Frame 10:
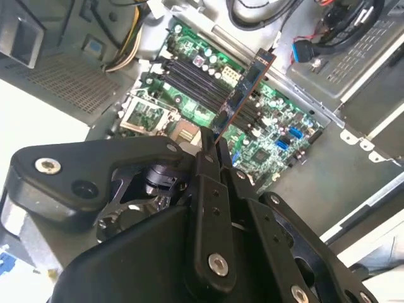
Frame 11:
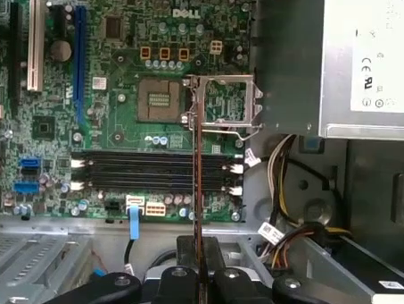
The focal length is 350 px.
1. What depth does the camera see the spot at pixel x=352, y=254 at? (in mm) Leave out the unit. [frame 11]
289
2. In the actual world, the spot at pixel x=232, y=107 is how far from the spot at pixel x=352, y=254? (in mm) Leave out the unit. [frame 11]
163
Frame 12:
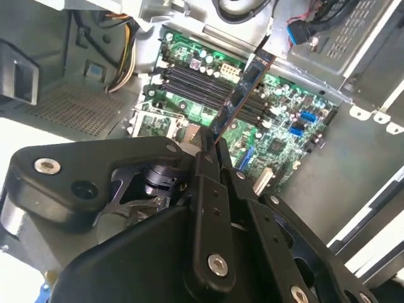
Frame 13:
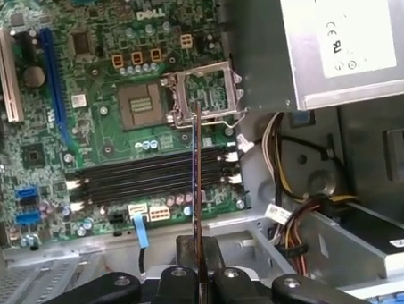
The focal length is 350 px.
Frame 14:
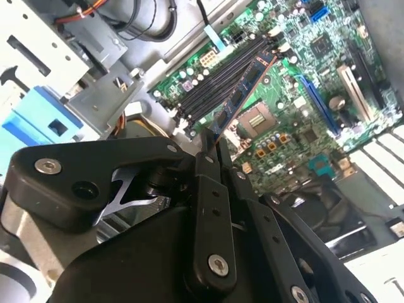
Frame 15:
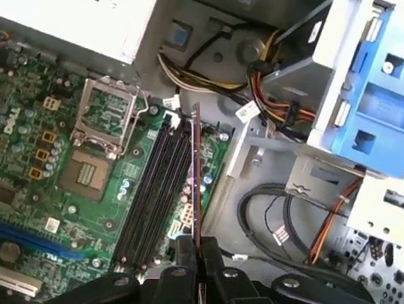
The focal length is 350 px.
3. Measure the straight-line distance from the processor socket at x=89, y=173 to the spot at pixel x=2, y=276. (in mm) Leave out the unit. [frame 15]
124
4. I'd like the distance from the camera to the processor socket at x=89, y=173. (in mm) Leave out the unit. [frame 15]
331
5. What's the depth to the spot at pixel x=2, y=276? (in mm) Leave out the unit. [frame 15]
317
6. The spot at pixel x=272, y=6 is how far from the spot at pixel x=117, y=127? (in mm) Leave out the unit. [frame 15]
172
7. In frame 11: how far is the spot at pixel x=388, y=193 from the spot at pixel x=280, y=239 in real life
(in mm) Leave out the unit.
98
